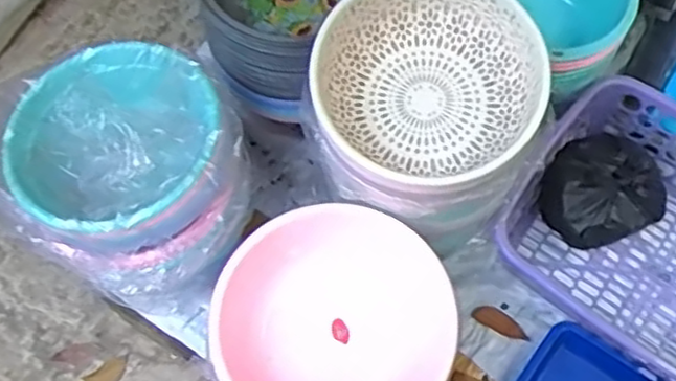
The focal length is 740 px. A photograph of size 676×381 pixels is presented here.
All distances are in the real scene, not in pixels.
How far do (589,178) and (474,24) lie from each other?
0.260 meters

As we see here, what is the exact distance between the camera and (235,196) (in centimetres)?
86.0

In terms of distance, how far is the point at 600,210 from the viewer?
3.078ft

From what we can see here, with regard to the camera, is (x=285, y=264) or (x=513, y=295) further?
(x=513, y=295)

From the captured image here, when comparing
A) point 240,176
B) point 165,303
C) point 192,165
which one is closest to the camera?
point 192,165

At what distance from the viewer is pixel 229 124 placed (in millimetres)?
824

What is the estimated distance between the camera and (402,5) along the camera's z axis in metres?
0.848

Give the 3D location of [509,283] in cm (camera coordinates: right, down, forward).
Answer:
(23.6, 12.8, 101.4)

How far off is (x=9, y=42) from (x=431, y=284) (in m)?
1.057

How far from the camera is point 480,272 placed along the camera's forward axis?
1012mm

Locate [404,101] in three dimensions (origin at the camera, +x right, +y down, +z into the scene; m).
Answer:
(0.077, -0.104, 0.856)

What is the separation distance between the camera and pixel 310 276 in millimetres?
859

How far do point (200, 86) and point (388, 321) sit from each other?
0.354m

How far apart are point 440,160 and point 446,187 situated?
81mm

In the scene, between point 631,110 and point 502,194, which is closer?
point 502,194

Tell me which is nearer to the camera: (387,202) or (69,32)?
(387,202)

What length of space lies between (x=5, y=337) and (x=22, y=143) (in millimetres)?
685

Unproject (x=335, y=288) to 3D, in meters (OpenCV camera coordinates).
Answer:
(-0.003, 0.115, 0.868)

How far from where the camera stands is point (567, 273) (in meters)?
1.011

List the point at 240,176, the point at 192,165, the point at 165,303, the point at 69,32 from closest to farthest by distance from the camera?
1. the point at 192,165
2. the point at 240,176
3. the point at 165,303
4. the point at 69,32

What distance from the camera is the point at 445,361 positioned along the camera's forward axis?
2.627 ft

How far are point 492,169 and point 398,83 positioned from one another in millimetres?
172

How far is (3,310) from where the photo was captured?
1381 millimetres
